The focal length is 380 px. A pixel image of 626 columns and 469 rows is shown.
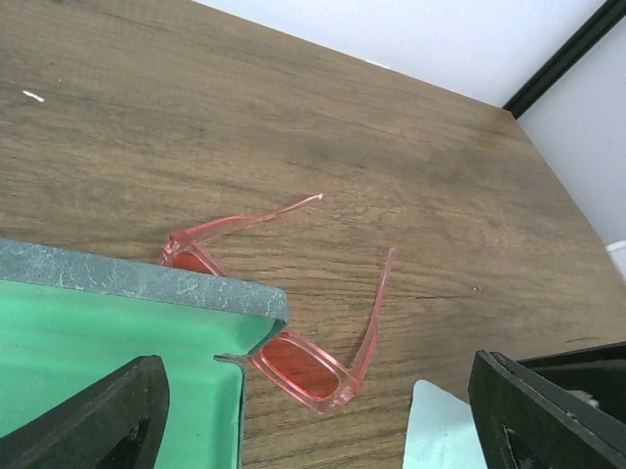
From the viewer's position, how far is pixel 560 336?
39.9 cm

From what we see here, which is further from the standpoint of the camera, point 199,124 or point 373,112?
point 373,112

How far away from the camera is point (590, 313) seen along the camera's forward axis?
17.74 inches

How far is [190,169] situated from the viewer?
311 mm

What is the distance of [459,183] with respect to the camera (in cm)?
49.2

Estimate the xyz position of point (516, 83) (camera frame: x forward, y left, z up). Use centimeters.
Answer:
(74.4, -39.2, 30.3)

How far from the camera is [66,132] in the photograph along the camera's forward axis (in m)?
0.28

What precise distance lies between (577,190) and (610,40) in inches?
10.06

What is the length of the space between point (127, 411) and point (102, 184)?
23.4 centimetres

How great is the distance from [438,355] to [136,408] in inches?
10.88

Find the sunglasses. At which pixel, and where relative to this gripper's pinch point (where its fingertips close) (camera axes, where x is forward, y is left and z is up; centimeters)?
(297, 366), offset (15.8, 1.3, -5.1)

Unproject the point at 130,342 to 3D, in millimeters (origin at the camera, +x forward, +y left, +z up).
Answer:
(201, 98, -55)

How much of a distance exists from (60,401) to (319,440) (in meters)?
0.14

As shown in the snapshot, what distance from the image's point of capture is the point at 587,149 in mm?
662

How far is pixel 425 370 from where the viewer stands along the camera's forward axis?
29.8 cm

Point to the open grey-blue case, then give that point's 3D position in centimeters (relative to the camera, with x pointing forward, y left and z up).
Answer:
(137, 278), at (15.3, 7.2, -1.7)

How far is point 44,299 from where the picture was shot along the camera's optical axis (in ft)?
0.49

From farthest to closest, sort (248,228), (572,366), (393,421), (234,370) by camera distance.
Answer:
(248,228), (393,421), (234,370), (572,366)

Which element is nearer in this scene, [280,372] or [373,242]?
[280,372]
